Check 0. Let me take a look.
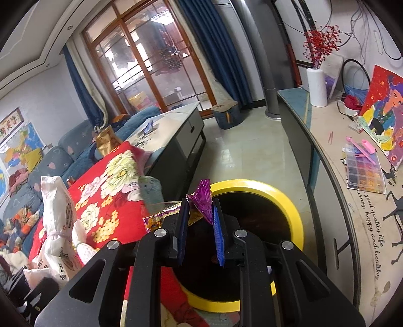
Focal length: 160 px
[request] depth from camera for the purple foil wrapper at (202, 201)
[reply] about 0.1 meters
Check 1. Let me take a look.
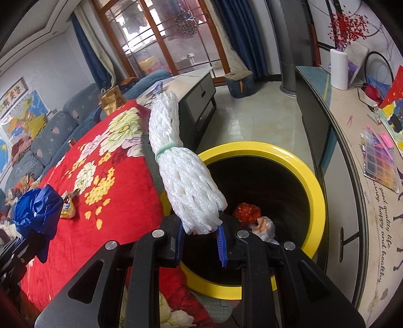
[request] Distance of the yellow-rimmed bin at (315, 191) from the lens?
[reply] about 0.2 meters
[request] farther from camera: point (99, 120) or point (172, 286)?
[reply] point (99, 120)
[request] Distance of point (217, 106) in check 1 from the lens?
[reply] about 1.5 meters
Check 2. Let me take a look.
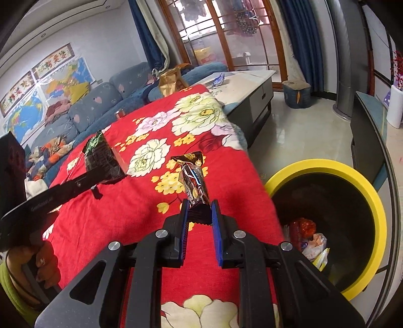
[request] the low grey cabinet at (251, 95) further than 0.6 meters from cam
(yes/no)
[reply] yes
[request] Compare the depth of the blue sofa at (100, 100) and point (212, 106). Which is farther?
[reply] the blue sofa at (100, 100)
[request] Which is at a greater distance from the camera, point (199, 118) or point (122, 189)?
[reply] point (199, 118)
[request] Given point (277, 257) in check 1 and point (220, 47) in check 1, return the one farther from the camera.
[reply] point (220, 47) in check 1
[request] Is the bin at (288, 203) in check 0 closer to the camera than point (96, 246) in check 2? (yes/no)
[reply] no
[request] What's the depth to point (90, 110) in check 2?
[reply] about 1.9 meters
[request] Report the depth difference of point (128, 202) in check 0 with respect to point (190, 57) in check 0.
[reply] about -1.5 meters
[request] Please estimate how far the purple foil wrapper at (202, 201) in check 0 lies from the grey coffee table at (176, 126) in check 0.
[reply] about 1.0 meters
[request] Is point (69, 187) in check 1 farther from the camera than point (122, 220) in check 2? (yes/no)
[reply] yes
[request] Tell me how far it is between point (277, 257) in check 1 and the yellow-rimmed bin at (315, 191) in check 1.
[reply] about 0.2 meters
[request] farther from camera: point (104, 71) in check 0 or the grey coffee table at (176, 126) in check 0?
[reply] point (104, 71) in check 0
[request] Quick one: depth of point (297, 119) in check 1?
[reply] about 1.0 meters
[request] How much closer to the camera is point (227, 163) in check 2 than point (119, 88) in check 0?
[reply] 2.0 meters
